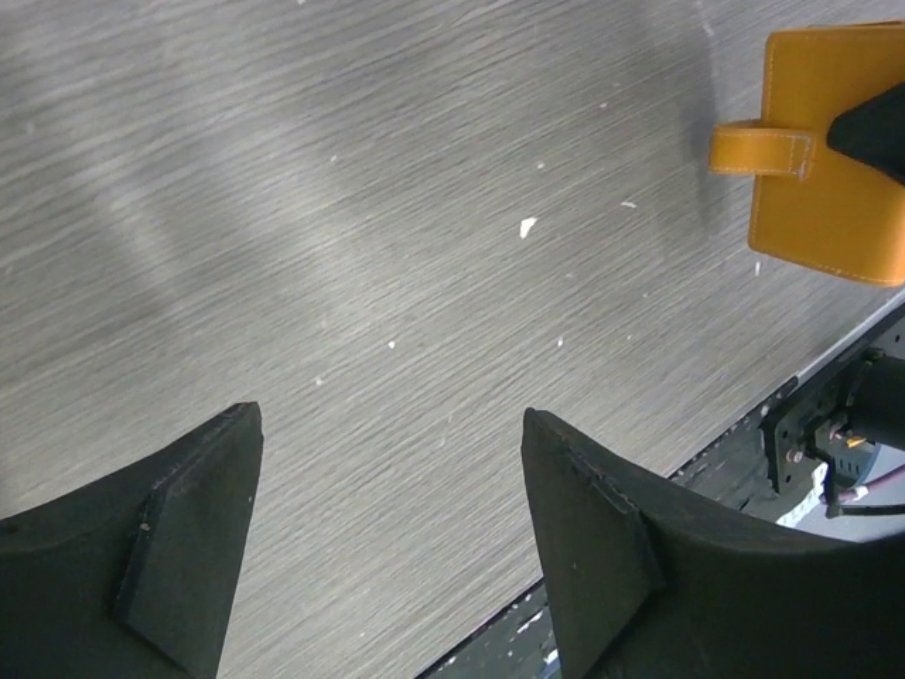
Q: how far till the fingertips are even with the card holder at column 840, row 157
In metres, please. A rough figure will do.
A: 0.15
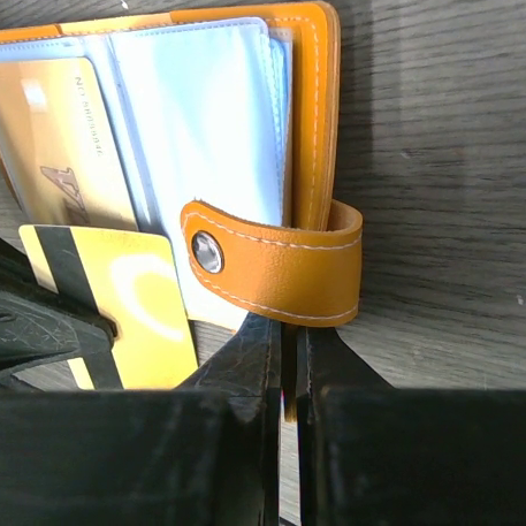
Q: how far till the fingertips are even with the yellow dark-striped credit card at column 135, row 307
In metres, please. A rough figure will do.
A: 0.02
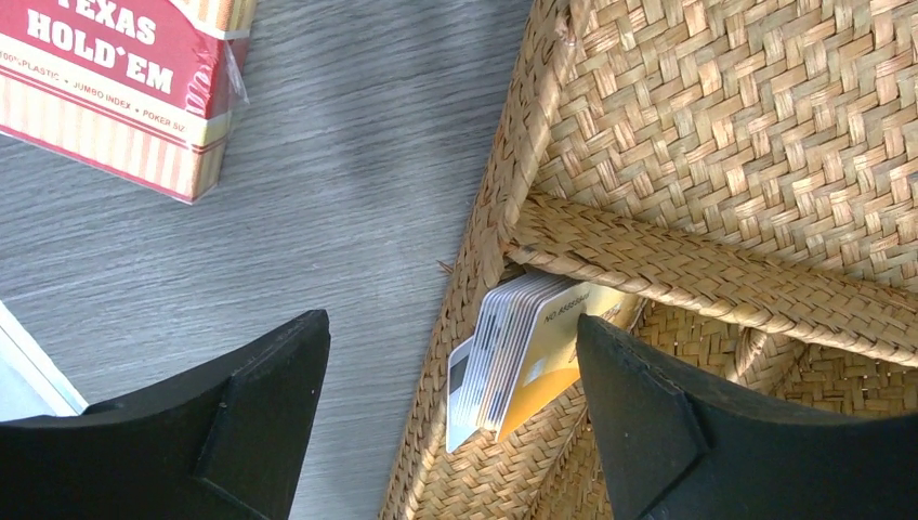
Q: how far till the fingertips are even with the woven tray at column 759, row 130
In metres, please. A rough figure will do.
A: 0.06
